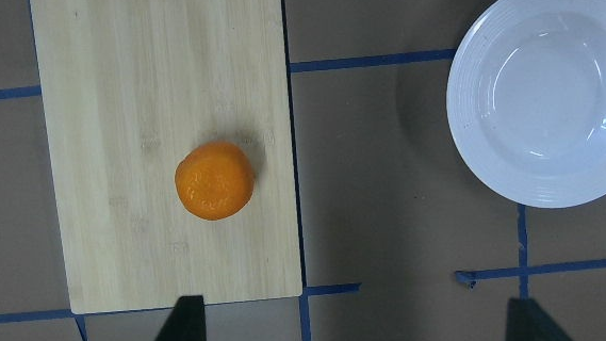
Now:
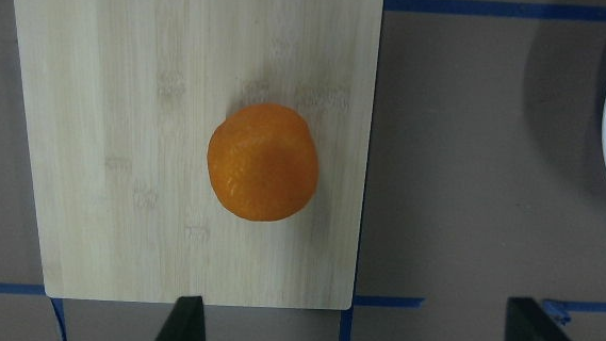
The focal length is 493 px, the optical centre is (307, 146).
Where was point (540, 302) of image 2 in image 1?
[452, 273]
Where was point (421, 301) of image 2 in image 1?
[359, 285]
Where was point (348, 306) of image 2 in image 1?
[300, 293]
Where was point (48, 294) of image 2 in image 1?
[73, 312]
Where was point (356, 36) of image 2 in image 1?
[271, 91]
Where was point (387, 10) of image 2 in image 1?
[292, 72]
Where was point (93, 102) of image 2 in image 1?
[98, 160]
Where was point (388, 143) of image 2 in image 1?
[308, 162]
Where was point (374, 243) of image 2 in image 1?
[313, 241]
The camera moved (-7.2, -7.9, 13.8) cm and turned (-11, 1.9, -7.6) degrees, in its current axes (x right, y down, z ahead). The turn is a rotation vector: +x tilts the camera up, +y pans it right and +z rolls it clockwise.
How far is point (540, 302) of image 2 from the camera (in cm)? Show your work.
Match in image 1: (452, 273)
Lens distortion: small
Corrected for the turn = (452, 273) rotated by (11, -1.9, 7.6) degrees = (419, 191)
Parallax in x = 419 - 540 = -121 px
Pixels from centre = 419 - 307 = 112 px
Depth = (focal length × move right - pixels from centre × move ahead) / parallax = (493 × (-7.2) - 112 × 13.8) / (-121) = (-3549.6 - 1545.6) / (-121) = -5095.2 / (-121) = 42.1 cm
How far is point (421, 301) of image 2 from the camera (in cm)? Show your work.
Match in image 1: (359, 285)
Lens distortion: small
Corrected for the turn = (359, 285) rotated by (11, -1.9, 7.6) degrees = (329, 191)
Parallax in y = 191 - 301 = -110 px
Pixels from centre = 191 - 146 = 45 px
Depth = (focal length × move down - pixels from centre × move ahead) / parallax = (493 × (-7.9) - 45 × 13.8) / (-110) = (-3894.7 - 621) / (-110) = -4515.7 / (-110) = 41.1 cm
